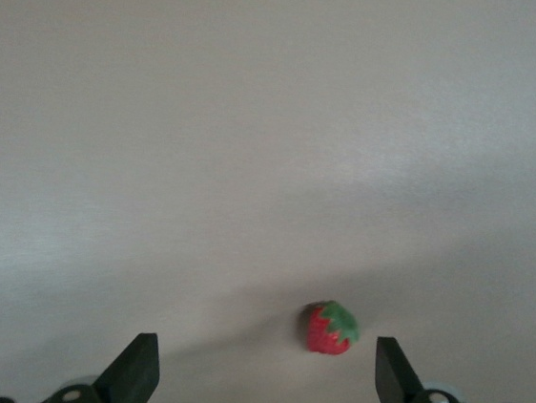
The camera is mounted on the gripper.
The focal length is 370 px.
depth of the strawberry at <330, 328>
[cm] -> About 21.8 cm
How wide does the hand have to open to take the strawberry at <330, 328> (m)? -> About 0.032 m
